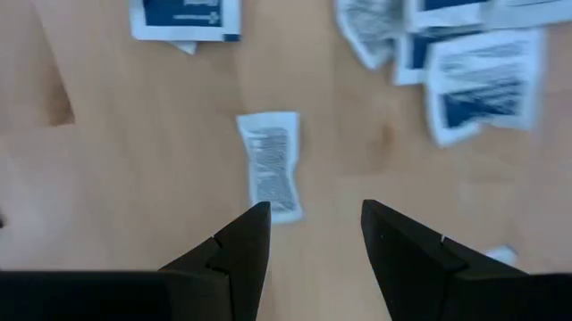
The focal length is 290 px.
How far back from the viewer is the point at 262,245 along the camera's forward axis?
85 mm

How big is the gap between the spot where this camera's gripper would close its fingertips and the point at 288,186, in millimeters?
53

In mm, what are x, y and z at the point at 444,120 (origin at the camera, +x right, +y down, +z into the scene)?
(79, -21, 143)

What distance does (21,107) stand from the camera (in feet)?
0.513

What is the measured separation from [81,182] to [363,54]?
0.173 m

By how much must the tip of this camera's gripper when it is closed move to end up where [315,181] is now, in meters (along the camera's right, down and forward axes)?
(0.006, -0.008, 0.052)

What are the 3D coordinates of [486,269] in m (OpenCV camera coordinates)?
(0.040, 0.022, 0.057)

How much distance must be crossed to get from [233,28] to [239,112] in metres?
0.040

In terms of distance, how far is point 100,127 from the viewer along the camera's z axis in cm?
15.8

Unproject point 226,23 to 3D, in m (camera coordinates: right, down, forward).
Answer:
(-0.027, -0.063, 0.131)

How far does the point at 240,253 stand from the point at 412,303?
0.145 ft

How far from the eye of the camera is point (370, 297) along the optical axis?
0.189 metres

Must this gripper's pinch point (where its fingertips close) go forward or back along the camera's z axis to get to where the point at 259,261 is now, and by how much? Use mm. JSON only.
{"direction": "back", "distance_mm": 26}

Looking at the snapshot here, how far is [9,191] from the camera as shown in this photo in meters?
0.175

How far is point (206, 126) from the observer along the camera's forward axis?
0.506ft

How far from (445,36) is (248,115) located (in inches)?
3.91

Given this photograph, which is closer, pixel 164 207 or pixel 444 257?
pixel 444 257

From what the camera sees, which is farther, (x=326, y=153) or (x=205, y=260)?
(x=326, y=153)

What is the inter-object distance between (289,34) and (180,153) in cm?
8.6

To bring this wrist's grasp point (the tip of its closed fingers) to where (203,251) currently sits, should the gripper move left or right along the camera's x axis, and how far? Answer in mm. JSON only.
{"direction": "left", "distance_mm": 30}

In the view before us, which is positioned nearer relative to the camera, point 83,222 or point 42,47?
point 42,47

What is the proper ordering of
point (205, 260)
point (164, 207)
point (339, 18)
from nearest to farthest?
point (205, 260) → point (339, 18) → point (164, 207)

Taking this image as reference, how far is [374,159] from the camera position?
0.155m

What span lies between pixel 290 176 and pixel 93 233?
132 mm

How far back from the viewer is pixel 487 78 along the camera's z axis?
0.134m

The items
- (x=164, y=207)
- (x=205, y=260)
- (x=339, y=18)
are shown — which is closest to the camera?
(x=205, y=260)

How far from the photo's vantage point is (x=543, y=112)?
5.61 inches
